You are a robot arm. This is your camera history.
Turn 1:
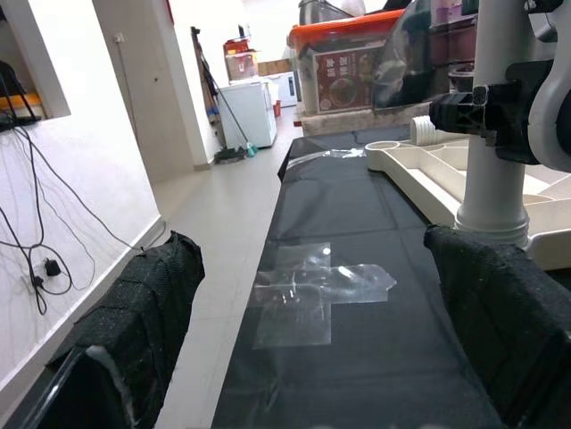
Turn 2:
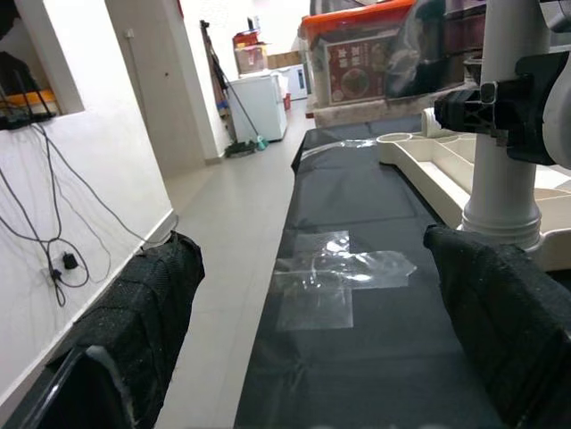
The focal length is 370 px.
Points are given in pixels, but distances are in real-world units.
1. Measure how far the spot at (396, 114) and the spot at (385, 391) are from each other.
101.2 cm
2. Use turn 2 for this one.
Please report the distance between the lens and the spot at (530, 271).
7.0 cm
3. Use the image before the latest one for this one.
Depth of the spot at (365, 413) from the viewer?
19.0 cm
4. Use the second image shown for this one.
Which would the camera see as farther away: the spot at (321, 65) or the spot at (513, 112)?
the spot at (321, 65)
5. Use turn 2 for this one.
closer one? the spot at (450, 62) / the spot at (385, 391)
the spot at (385, 391)
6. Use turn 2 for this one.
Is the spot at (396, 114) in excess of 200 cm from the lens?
no
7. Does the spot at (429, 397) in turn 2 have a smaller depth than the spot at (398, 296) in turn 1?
yes
